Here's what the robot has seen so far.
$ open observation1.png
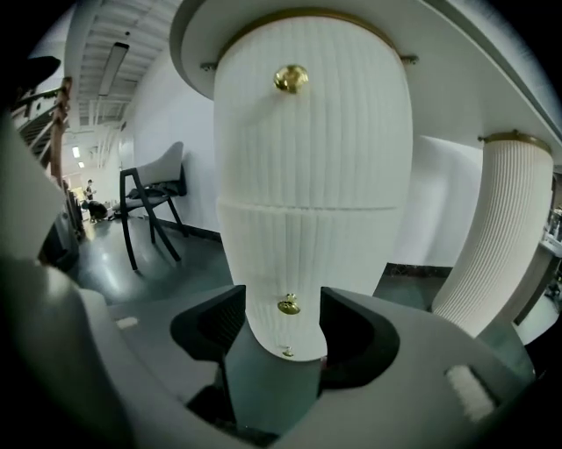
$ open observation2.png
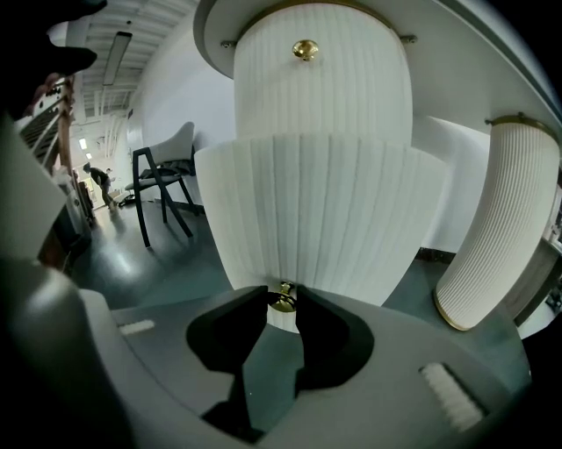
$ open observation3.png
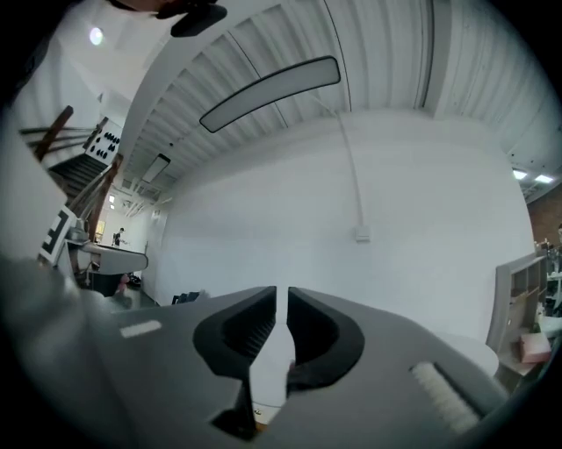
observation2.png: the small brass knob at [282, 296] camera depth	10 centimetres.
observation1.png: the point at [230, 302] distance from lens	7 centimetres.
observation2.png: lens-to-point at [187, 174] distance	77 centimetres.
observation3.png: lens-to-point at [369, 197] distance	74 centimetres.
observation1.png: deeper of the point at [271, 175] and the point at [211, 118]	The point at [211, 118].
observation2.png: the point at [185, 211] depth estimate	112 centimetres.
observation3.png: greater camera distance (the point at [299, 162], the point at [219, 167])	The point at [219, 167].
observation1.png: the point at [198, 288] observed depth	53 centimetres.
